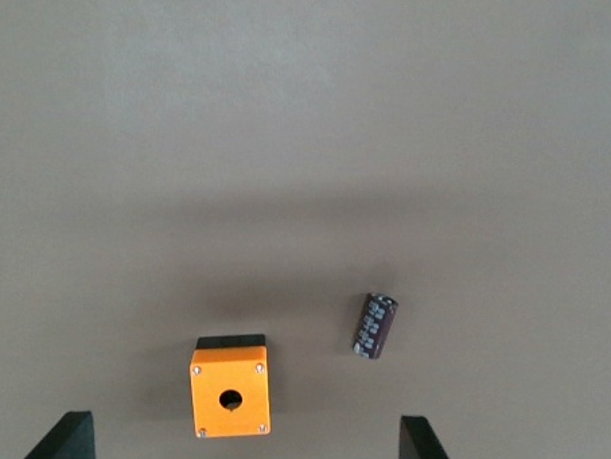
> Let me check the distance from the cube at [230, 389] to point [273, 436]. I need it in metres.
0.111 meters.
> How far does point [170, 310] lie from the point of view of this shot (metres)?
0.527 meters.
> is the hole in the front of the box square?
no, the hole in the box is round.
> Along the viewing direction, how far away is the cube at [230, 389] (metres)?
0.496 meters.
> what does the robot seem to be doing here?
it looks like the open gripper is hovering over a surface, maybe about to pick something up.
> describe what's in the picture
a yellow-orange and black box with a round hole and a small dark cylinder with light markings sit on a plain grey surface, with two dark gripper fingers at the bottom edge.
